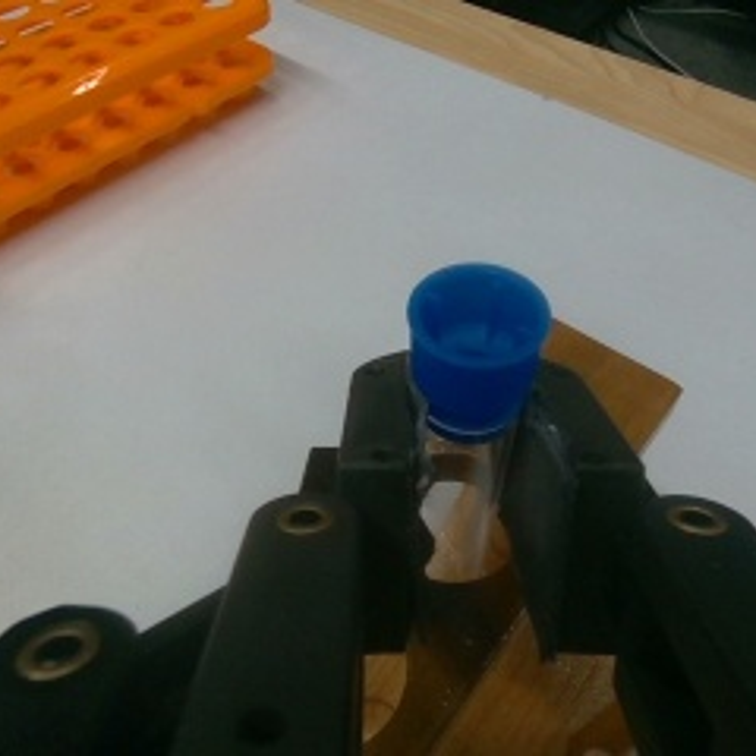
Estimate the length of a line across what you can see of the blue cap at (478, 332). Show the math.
Real span ≈ 1.9 cm
Edge pixels: (478, 266), (478, 439)
Span in the image = 439 - 266 = 173 px
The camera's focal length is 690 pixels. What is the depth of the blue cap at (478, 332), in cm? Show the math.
Distance = focal length × real span / span in the image = 690 × 1.9 / 173 = 7.6 cm
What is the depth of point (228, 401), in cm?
23.0
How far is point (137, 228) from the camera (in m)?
0.29
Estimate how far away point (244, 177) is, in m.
0.31
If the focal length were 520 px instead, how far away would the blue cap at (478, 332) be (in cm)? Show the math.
Distance = focal length × real span / span in the image = 520 × 1.9 / 173 = 5.7 cm
